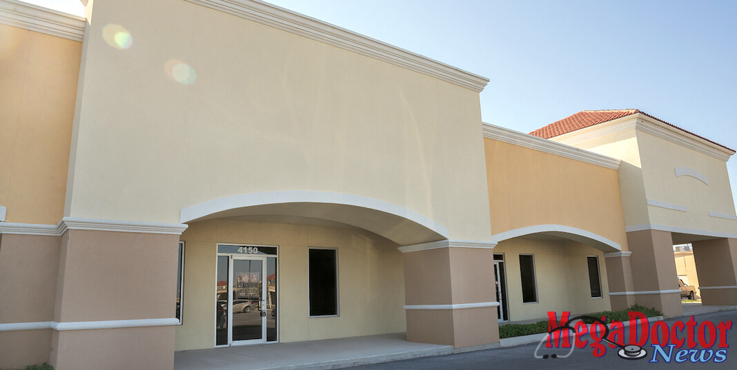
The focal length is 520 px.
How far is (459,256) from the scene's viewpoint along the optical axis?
13.0 meters

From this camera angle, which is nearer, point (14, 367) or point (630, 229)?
point (14, 367)

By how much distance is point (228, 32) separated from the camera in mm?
10461

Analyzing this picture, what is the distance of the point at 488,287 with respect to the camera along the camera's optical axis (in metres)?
13.4

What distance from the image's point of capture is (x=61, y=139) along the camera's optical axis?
31.3ft

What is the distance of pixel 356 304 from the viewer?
15.5 metres

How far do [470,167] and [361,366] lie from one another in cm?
606

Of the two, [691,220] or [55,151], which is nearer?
[55,151]

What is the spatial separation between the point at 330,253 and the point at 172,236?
6.89 m

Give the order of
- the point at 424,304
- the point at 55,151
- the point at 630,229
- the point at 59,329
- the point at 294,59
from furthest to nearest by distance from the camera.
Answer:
1. the point at 630,229
2. the point at 424,304
3. the point at 294,59
4. the point at 55,151
5. the point at 59,329

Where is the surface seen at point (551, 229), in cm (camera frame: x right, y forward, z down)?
(591, 1673, 143)

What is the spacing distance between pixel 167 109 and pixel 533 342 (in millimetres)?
11065

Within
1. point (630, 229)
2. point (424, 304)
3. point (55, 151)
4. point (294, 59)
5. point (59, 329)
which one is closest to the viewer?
point (59, 329)

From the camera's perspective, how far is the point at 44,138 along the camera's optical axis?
941cm

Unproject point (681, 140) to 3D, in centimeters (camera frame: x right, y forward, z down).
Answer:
(1352, 2234, -191)

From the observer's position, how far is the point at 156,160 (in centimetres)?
916

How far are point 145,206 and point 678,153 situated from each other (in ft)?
71.2

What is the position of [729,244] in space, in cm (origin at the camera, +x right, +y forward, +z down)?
(1626, 2328, 267)

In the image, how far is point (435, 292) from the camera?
513 inches

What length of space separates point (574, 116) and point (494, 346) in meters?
15.5

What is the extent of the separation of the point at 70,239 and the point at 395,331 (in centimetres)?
1049

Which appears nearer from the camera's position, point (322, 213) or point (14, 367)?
point (14, 367)

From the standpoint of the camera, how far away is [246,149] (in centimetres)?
1012
